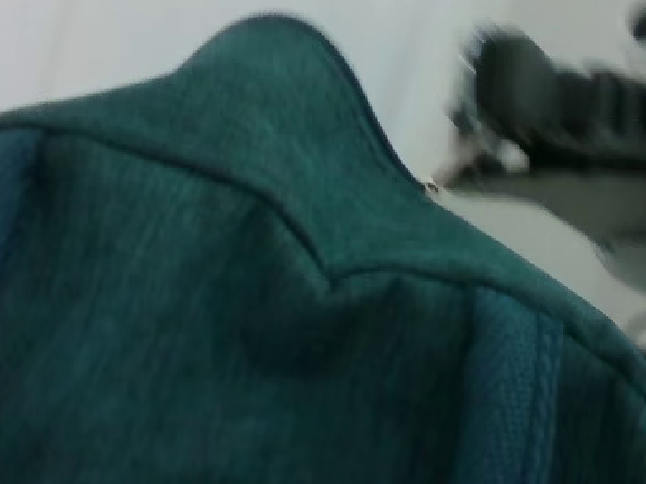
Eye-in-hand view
**For this image, determine the depth of pixel (394,71). [inches] No need to be exact. Reply in plain English.**
As far as I can tell, pixel (394,71) is 43 in from the camera.

**What's the straight distance from pixel (584,9) over to pixel (5,52)? [inches] No need to be exact. Reply in plain English.**
Taking depth into account, pixel (584,9) and pixel (5,52) are 44 in apart.

**which is nearer, pixel (15,9) or pixel (600,15)
Reply in plain English.**
Between pixel (15,9) and pixel (600,15), the one that comes first in depth is pixel (15,9).

